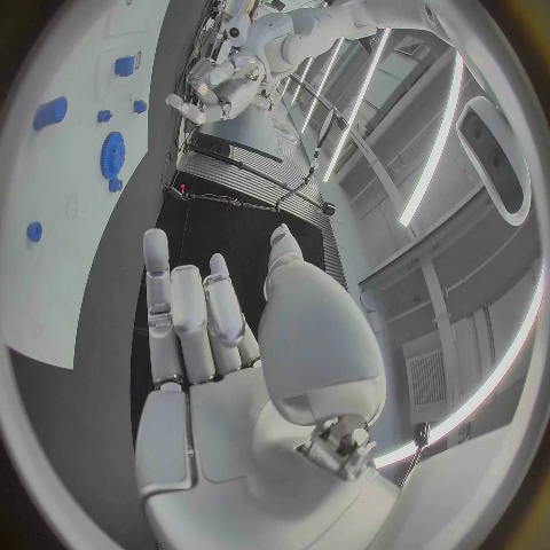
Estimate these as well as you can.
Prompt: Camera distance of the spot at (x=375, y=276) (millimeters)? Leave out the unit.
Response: 2085

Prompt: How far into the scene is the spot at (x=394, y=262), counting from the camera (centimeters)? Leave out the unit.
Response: 180.2

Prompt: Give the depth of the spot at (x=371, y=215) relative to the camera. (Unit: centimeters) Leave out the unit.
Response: 251.1

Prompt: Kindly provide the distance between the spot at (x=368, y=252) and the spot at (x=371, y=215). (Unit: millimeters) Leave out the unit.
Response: 597

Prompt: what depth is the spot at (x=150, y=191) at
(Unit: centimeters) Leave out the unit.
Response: 38.4

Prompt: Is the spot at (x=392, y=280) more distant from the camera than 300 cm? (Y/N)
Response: N

